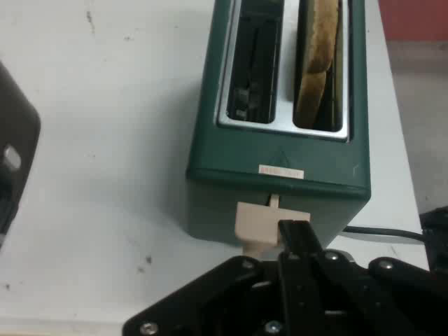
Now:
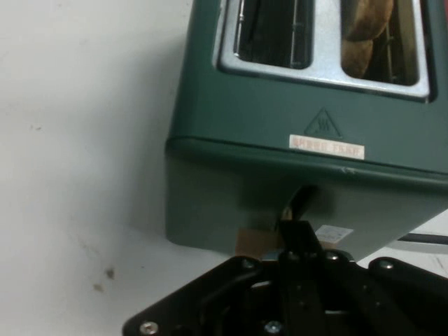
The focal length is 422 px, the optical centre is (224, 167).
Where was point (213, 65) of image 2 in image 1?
[214, 122]
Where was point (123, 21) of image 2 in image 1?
[153, 72]
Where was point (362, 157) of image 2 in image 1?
[302, 177]
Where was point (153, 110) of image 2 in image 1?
[177, 139]
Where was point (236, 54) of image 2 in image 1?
[228, 115]
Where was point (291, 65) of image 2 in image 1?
[263, 119]
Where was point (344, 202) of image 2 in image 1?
[297, 205]
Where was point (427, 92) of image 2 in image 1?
[346, 135]
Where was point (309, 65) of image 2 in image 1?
[273, 120]
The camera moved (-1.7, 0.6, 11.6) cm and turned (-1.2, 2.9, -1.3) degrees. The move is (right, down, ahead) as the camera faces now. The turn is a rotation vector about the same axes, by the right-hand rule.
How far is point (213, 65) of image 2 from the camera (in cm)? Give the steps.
In image 1: (214, 122)
Lens distortion: small
With the camera's turn undone = (214, 122) rotated by (1.2, -2.9, 1.3) degrees = (194, 112)
Parallax in y = 112 − 65 = 47 px
Pixels from centre = 112 − 167 = -55 px
Depth = (focal length × move down − pixels from centre × move ahead) / parallax = (422 × 0.6 − (-55) × 11.6) / 47 = (253.2 − (-638)) / 47 = 891.2 / 47 = 19.0 cm
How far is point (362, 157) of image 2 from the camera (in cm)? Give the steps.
In image 1: (302, 177)
Lens distortion: small
With the camera's turn undone = (302, 177) rotated by (1.2, -2.9, 1.3) degrees = (280, 170)
Parallax in x = 280 − 362 = -82 px
Pixels from centre = 280 − 224 = 56 px
Depth = (focal length × move right − pixels from centre × move ahead) / parallax = (422 × (-1.7) − 56 × 11.6) / (-82) = (-717.4 − 649.6) / (-82) = -1367 / (-82) = 16.7 cm
